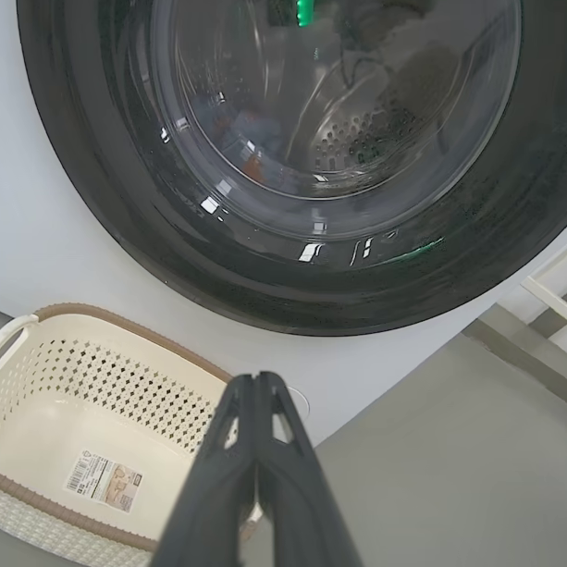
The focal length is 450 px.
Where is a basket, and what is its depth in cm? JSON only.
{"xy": [81, 417], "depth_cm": 53.6}
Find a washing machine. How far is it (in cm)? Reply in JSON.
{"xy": [271, 166], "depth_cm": 43.2}
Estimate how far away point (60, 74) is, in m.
0.344
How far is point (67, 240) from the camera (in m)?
0.471
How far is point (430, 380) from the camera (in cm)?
109.2
